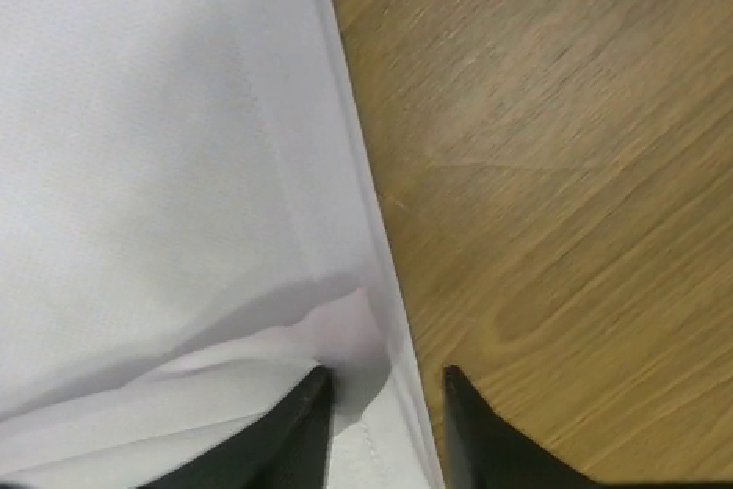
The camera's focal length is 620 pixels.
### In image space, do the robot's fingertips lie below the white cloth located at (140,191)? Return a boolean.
true

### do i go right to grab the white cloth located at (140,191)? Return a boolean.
false

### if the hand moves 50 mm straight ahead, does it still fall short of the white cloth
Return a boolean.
false

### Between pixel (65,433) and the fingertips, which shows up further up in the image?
the fingertips

